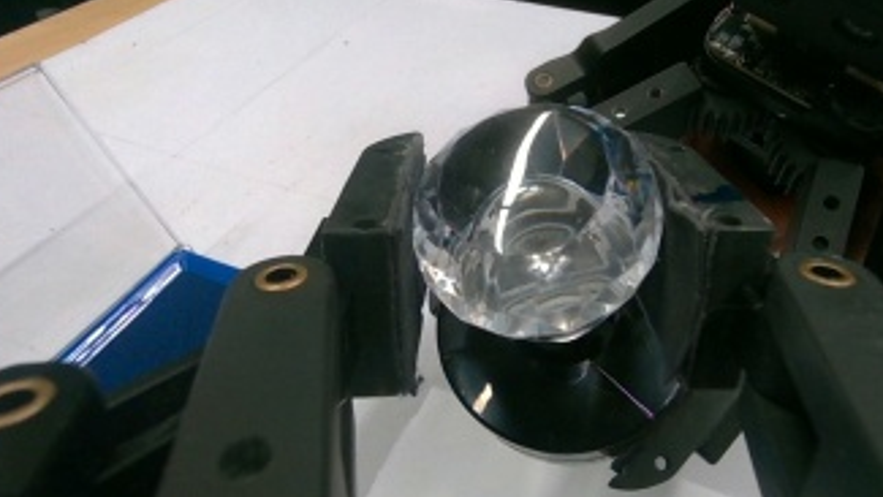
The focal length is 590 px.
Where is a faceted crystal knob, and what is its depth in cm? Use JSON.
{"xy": [536, 196], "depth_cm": 8.5}
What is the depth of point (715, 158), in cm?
17.1
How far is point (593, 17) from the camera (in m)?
0.469
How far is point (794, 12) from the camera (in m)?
0.125
